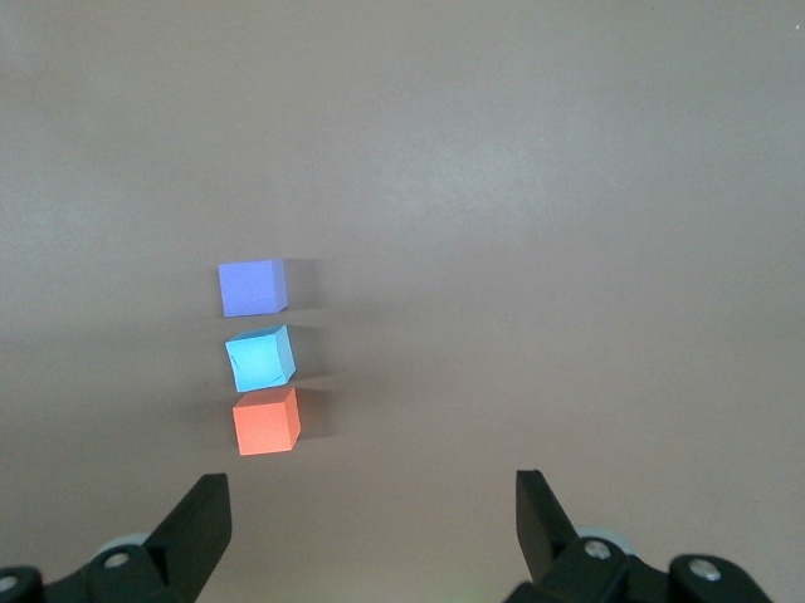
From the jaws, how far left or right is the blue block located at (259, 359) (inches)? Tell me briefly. 6.0 in to the left, approximately.
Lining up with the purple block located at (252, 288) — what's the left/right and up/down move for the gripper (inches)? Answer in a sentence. Go 6.2 in to the left and 1.3 in up.
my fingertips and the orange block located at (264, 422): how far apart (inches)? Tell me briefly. About 17.4 in straight-line.
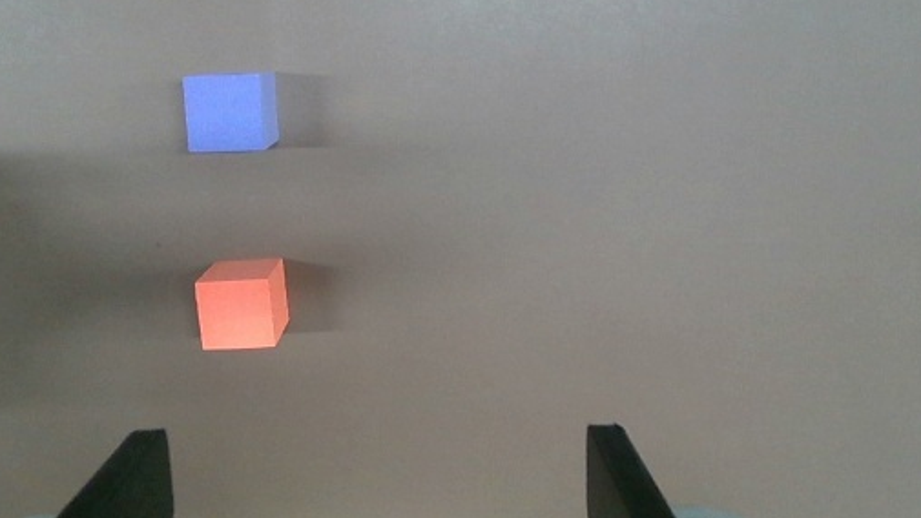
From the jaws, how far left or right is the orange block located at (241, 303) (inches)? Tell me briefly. 5.4 in to the left, approximately.
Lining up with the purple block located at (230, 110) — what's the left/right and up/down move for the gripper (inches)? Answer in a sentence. Go 5.4 in to the left and 2.7 in up.
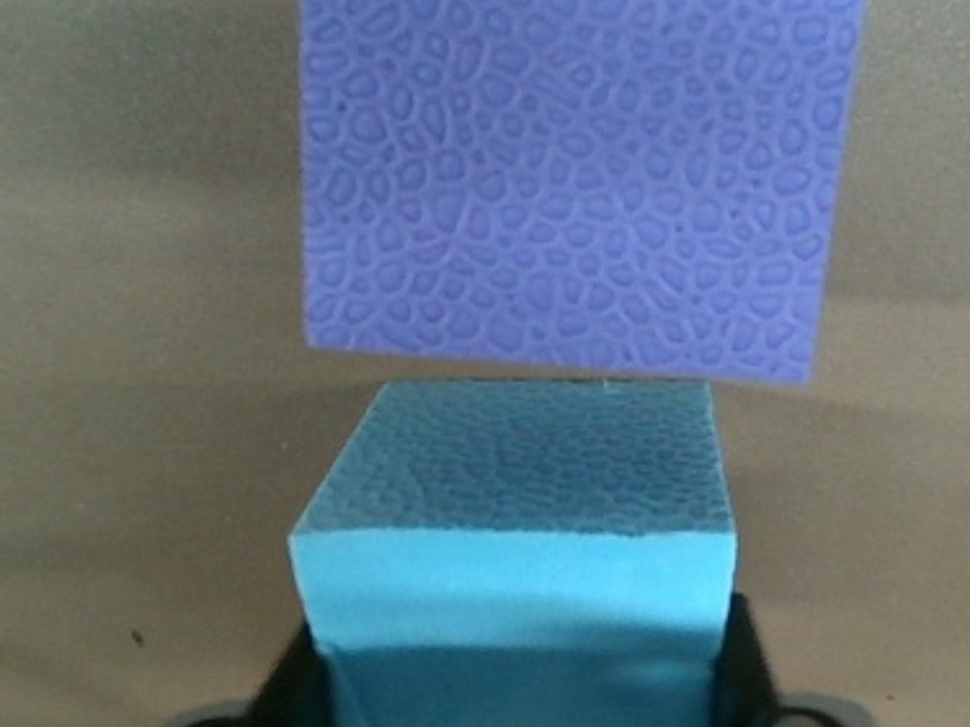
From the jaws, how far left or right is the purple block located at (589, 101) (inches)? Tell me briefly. 0.4 in to the right, approximately.
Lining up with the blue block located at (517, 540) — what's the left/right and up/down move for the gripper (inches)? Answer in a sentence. Go 0.0 in to the left and 1.3 in up.
